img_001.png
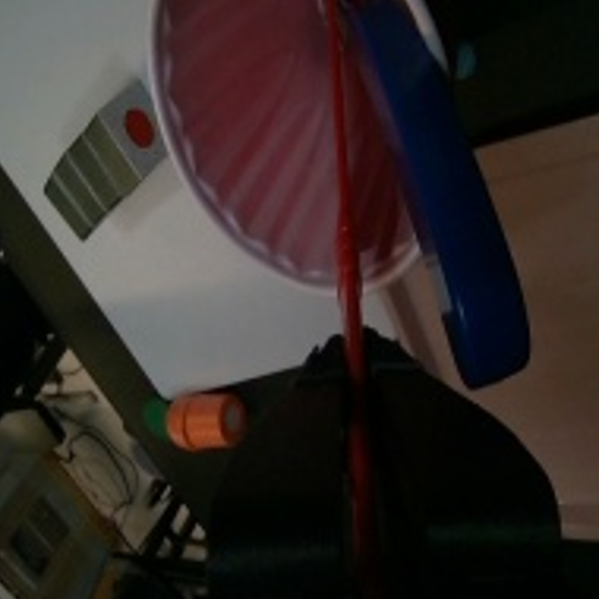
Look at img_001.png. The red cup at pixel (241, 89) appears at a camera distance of 7.9 in.
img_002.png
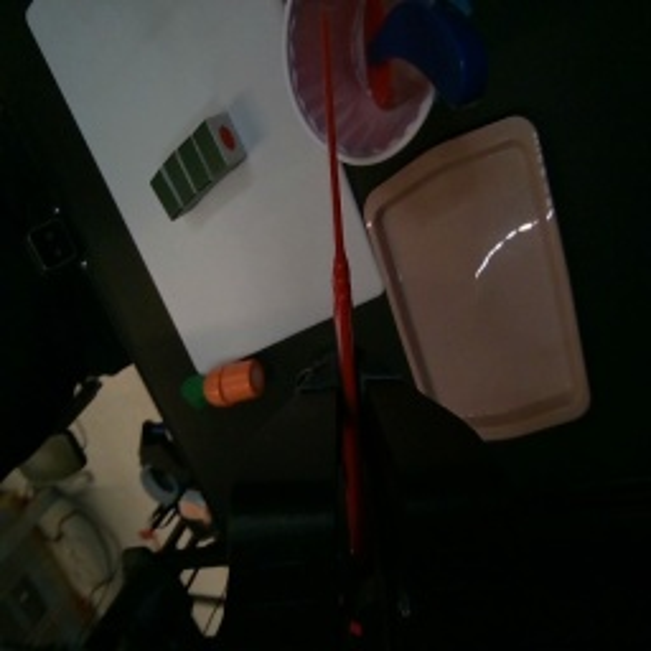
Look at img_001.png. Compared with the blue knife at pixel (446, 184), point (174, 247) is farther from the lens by 10.6 in.
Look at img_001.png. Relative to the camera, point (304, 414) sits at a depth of 3.8 in.
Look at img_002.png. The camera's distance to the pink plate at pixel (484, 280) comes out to 14.2 in.
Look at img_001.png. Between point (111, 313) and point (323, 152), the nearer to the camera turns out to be point (323, 152).
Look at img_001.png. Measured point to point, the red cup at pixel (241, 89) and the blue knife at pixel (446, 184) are 4.5 in apart.
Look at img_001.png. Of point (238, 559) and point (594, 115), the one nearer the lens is point (238, 559).
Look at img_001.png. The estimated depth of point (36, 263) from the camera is 19.5 in.
